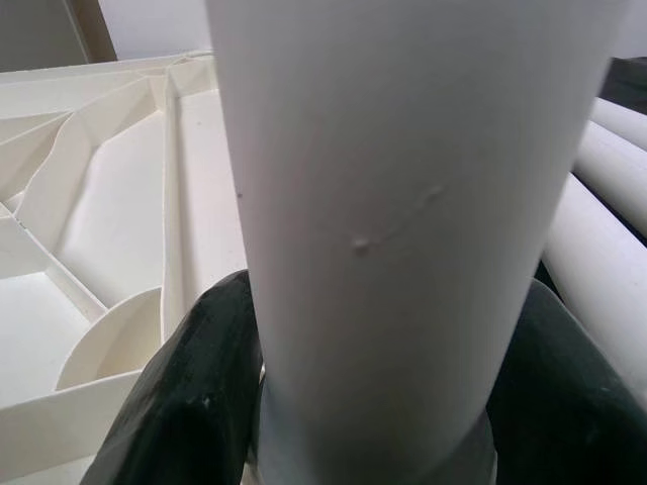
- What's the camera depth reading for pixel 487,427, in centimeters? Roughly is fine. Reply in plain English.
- The scene depth at pixel 487,427 is 6 centimetres.
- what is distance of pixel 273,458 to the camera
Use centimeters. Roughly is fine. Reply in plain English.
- The scene depth at pixel 273,458 is 7 centimetres.
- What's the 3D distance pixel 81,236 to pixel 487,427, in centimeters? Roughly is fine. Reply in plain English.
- The actual distance between pixel 81,236 and pixel 487,427 is close to 19 centimetres.
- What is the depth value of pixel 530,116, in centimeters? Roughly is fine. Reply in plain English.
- The estimated depth of pixel 530,116 from the camera is 5 centimetres.
